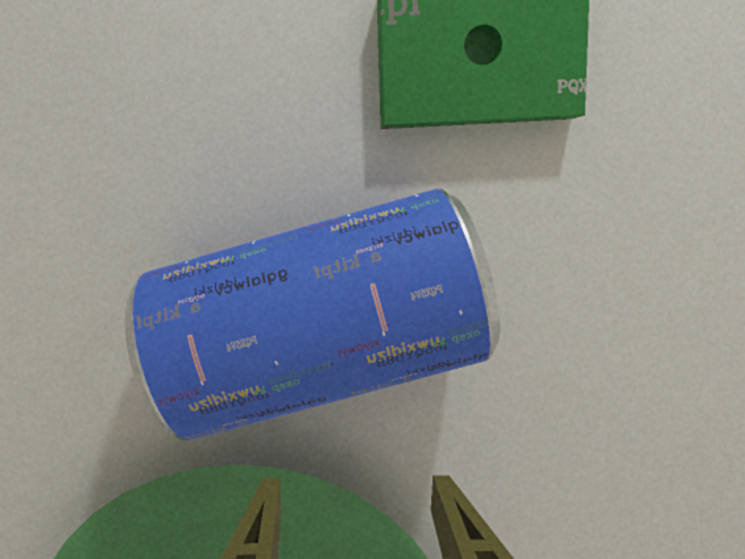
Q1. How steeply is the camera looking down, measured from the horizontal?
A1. About 79 degrees

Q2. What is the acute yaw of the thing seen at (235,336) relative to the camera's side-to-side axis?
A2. About 15 degrees

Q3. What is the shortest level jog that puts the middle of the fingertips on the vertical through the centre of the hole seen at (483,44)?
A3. About 14.9 centimeters

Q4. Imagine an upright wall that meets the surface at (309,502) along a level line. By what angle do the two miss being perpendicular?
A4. About 31 degrees

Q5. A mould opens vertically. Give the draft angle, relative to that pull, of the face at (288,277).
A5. About 52 degrees

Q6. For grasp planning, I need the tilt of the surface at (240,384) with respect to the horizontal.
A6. About 15 degrees

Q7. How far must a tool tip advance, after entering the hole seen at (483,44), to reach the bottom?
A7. About 0.9 centimeters

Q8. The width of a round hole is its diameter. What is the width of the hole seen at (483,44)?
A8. About 1.4 centimeters

